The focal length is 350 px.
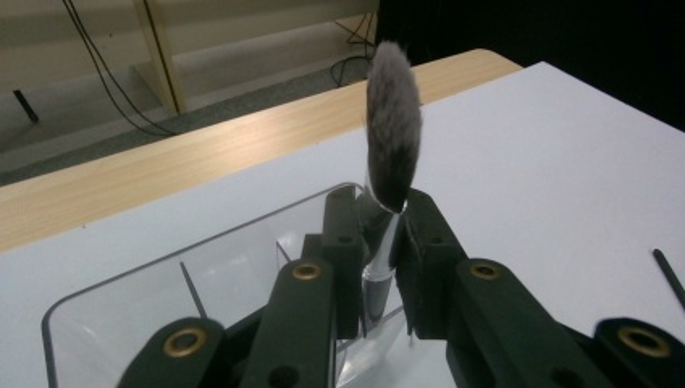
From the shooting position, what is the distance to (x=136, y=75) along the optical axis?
155.6cm

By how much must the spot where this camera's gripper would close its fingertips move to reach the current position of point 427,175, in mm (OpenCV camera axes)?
(69, -25, 214)

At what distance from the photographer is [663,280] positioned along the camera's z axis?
0.893 feet

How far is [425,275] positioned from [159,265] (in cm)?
10.3

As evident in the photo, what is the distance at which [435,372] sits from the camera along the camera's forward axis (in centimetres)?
21.0

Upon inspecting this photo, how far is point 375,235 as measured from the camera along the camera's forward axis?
8.7cm

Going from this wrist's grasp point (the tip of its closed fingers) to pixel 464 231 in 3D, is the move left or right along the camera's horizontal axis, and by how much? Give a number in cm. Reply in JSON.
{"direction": "right", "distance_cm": 8.9}

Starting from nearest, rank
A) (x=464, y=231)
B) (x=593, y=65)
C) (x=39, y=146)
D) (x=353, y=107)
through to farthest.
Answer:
1. (x=464, y=231)
2. (x=353, y=107)
3. (x=593, y=65)
4. (x=39, y=146)

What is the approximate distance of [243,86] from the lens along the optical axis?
1.594 metres

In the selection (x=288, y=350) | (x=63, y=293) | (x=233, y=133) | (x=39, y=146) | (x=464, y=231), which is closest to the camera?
(x=288, y=350)

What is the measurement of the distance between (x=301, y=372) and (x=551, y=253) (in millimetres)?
290

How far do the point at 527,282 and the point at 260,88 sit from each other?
1544 mm

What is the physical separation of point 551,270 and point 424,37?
1301mm

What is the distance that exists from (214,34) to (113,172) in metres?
1.156

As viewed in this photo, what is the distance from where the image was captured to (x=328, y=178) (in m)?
0.310

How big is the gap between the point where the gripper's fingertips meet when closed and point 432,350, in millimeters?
146

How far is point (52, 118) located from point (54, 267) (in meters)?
1.486

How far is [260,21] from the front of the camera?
137.3 centimetres

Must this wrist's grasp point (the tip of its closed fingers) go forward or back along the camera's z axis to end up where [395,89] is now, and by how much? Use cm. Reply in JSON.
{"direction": "back", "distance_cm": 4.7}

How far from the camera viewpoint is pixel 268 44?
6.167 feet

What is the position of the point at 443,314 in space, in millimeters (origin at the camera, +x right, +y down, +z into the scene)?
(23, 27, 80)

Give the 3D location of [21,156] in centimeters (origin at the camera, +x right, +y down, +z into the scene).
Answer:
(-111.5, -13.3, 120.8)

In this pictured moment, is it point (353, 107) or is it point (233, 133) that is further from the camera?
point (353, 107)

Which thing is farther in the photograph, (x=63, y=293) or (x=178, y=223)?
(x=178, y=223)

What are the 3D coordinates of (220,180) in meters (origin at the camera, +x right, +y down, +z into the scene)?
(-0.104, -0.012, 0.296)

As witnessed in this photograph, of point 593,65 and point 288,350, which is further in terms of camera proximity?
point 593,65

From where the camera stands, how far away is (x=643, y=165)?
37.0 cm
